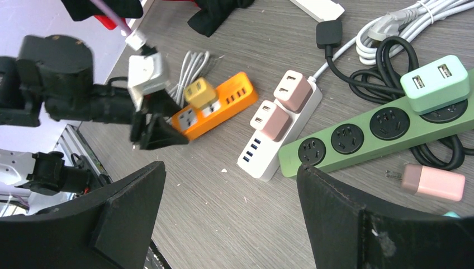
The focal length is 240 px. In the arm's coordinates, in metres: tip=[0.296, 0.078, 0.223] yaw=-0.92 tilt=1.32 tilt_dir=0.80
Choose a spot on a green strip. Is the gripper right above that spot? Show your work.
Green strip: pixel (380, 131)
Where the gripper would land: (313, 206)
Offset right in the image ≈ 0.092 m
Offset up in the image ≈ 0.063 m
Image right, in the arm's axes = (cos(yaw), sin(yaw)) = (cos(-0.92), sin(-0.92)) = (0.606, -0.796)
Image up, in the arm's axes = (-sin(yaw), cos(yaw)) = (0.796, 0.606)
Move = offset right × image right + offset up × image up = 0.092 × (0.606, -0.796) + 0.063 × (0.796, 0.606) = (0.106, -0.035) m
Goal = tip + move = (0.296, 0.078) + (0.106, -0.035) = (0.402, 0.043) m
Distance to move = √(0.106² + (-0.035)²) = 0.112 m
Lined up (within 0.02 m)? 0.112 ≥ 0.02, so no
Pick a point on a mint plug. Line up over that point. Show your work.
Mint plug: pixel (436, 84)
Where the gripper would land: (313, 206)
Offset right in the image ≈ 0.136 m
Offset up in the image ≈ 0.073 m
Image right, in the arm's axes = (cos(yaw), sin(yaw)) = (cos(-0.92), sin(-0.92)) = (0.606, -0.796)
Image up, in the arm's axes = (-sin(yaw), cos(yaw)) = (0.796, 0.606)
Move = offset right × image right + offset up × image up = 0.136 × (0.606, -0.796) + 0.073 × (0.796, 0.606) = (0.141, -0.064) m
Goal = tip + move = (0.296, 0.078) + (0.141, -0.064) = (0.437, 0.014) m
Distance to move = √(0.141² + (-0.064)²) = 0.155 m
Lined up before the move (within 0.02 m)? 0.155 ≥ 0.02, so no
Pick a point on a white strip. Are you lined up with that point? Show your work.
White strip: pixel (264, 159)
Where the gripper would land: (313, 206)
Offset right in the image ≈ -0.053 m
Offset up in the image ≈ 0.064 m
Image right, in the arm's axes = (cos(yaw), sin(yaw)) = (cos(-0.92), sin(-0.92)) = (0.606, -0.796)
Image up, in the arm's axes = (-sin(yaw), cos(yaw)) = (0.796, 0.606)
Move = offset right × image right + offset up × image up = -0.053 × (0.606, -0.796) + 0.064 × (0.796, 0.606) = (0.019, 0.081) m
Goal = tip + move = (0.296, 0.078) + (0.019, 0.081) = (0.315, 0.159) m
Distance to move = √(0.019² + 0.081²) = 0.083 m
Lined up (within 0.02 m)? 0.083 ≥ 0.02, so no
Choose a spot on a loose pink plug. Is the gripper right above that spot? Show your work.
Loose pink plug: pixel (433, 182)
Where the gripper would land: (313, 206)
Offset right in the image ≈ 0.124 m
Offset up in the image ≈ 0.007 m
Image right, in the arm's axes = (cos(yaw), sin(yaw)) = (cos(-0.92), sin(-0.92)) = (0.606, -0.796)
Image up, in the arm's axes = (-sin(yaw), cos(yaw)) = (0.796, 0.606)
Move = offset right × image right + offset up × image up = 0.124 × (0.606, -0.796) + 0.007 × (0.796, 0.606) = (0.081, -0.094) m
Goal = tip + move = (0.296, 0.078) + (0.081, -0.094) = (0.377, -0.016) m
Distance to move = √(0.081² + (-0.094)²) = 0.124 m
Lined up (within 0.02 m)? 0.124 ≥ 0.02, so no
